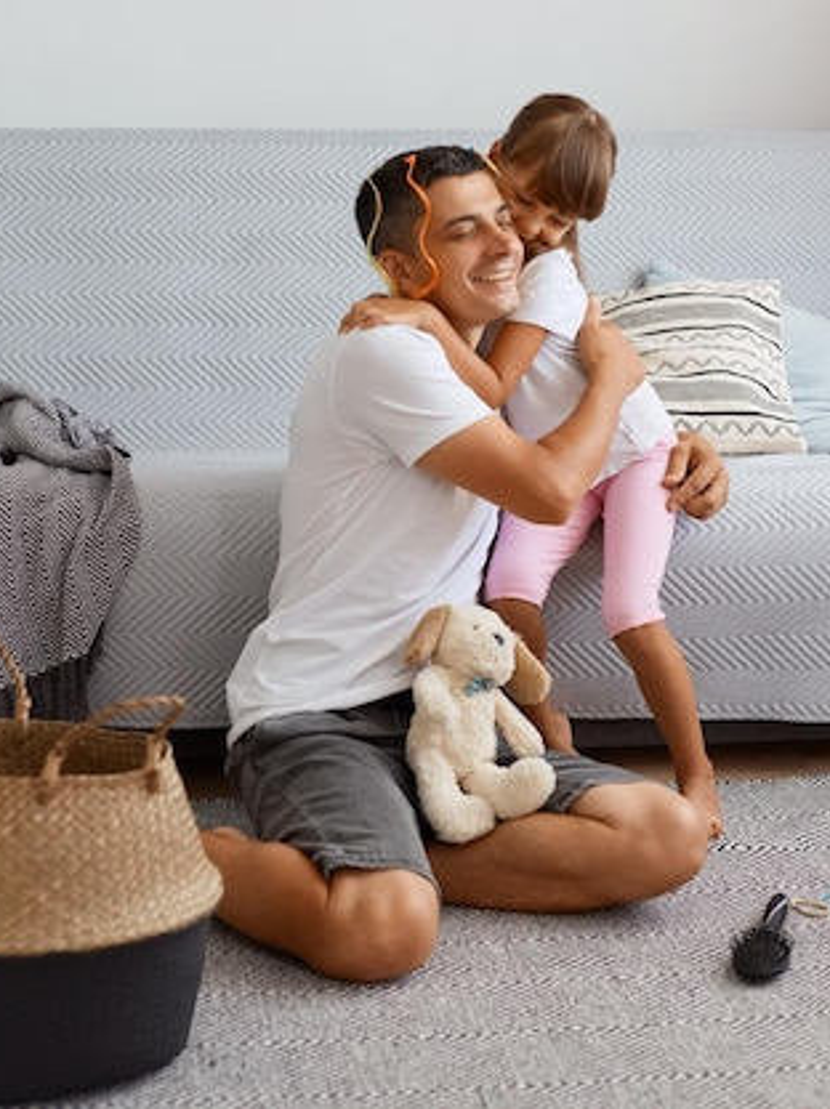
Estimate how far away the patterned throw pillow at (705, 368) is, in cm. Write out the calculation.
Endpoints: (603, 315), (782, 315)
Physical size ≈ 26.4 cm
Size in pixels = 782 - 603 = 179 px
Focal length ≈ 2100 px
Distance = focal length * physical size / size in pixels = 2100 * 26.4 / 179 = 309.7 cm
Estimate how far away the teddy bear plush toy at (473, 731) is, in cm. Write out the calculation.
Endpoints: (457, 605), (470, 842)
Physical size ≈ 25.9 cm
Size in pixels = sqrt((470 - 457)^2 + (842 - 605)^2) = 237 px
Distance = focal length * physical size / size in pixels = 2100 * 25.9 / 237 = 229.5 cm
